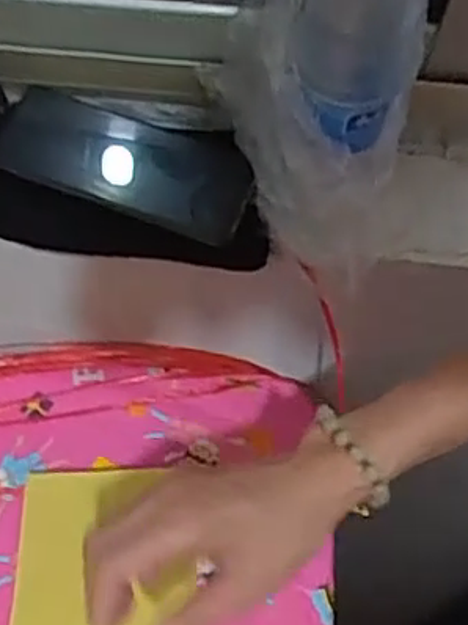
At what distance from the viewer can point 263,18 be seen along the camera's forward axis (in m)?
0.543

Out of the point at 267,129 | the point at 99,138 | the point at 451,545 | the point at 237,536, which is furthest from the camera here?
the point at 451,545

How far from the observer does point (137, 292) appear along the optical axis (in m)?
0.657

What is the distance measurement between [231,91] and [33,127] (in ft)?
0.501

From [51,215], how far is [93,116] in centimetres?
9.9

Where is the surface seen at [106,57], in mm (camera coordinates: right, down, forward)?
(-87, -172, 604)

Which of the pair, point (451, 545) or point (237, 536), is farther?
point (451, 545)

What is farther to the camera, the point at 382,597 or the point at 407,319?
the point at 382,597

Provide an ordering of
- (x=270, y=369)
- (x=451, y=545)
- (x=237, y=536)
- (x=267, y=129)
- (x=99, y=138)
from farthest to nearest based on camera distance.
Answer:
(x=451, y=545)
(x=270, y=369)
(x=99, y=138)
(x=267, y=129)
(x=237, y=536)

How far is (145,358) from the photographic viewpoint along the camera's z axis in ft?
2.247

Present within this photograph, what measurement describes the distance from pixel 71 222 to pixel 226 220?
118 mm

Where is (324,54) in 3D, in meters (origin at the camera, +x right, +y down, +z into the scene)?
(0.052, -0.148, 0.522)

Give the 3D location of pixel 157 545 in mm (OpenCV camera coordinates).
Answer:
(-36, 110, 412)

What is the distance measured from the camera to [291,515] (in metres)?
0.427

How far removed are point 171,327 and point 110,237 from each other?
13.2 centimetres

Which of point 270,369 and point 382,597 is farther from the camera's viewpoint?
point 382,597

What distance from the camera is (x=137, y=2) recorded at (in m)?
0.581

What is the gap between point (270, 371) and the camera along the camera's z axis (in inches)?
28.22

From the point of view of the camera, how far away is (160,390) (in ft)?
2.195

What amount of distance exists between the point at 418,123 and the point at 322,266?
0.132 meters

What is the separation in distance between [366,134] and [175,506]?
0.262 meters

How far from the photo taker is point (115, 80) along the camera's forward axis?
0.618 meters

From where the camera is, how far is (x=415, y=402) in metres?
0.439
